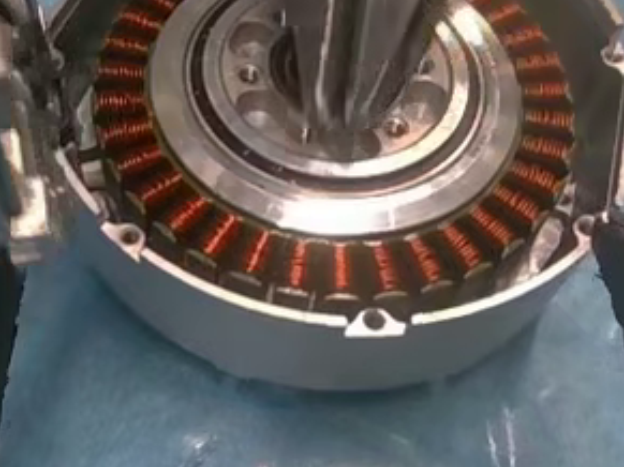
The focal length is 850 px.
what is distance of pixel 239,183 to the camera
Use centimeters. Roughly is fine. Return JSON.
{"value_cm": 12}

How far from the camera would you say pixel 215,354 is, in centimeters? Roughly is fine. Return JSON.
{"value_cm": 12}

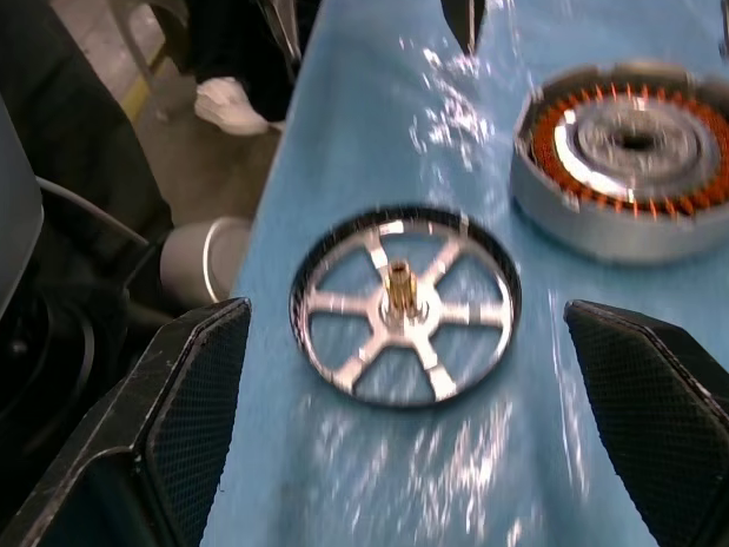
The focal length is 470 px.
what is distance of pixel 332,222 to the camera
Use centimeters. Roughly is fine. Return JSON.
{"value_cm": 21}

How far from the camera would you say pixel 697,24 is, in centimeters? Roughly is fine. Return JSON.
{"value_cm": 25}

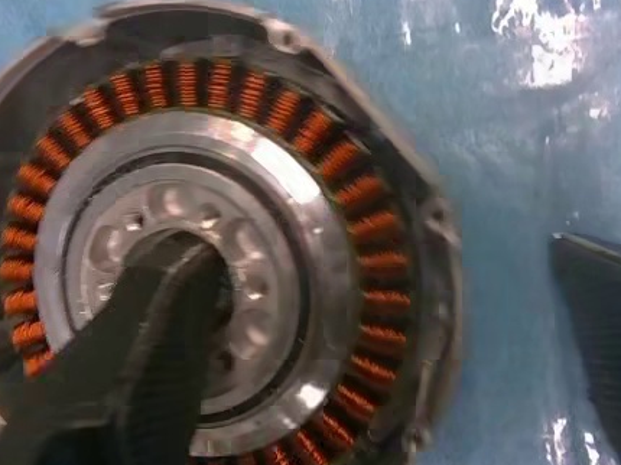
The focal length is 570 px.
what is distance of pixel 292,230 to the camera
Use centimeters. Roughly is fine. Return JSON.
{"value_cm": 10}

How far from the camera would you say pixel 202,185 is, in centimeters? Roughly is fine. Return JSON.
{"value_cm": 10}

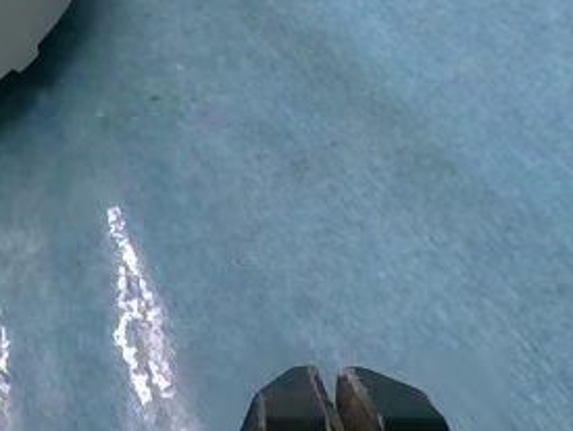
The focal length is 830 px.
what is distance of pixel 549,325 to the camera
Use centimeters. Roughly is fine. Return JSON.
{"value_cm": 11}

How far from the camera would you say pixel 382,411 is, in centimeters? Roughly is fine. Return JSON.
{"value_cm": 8}

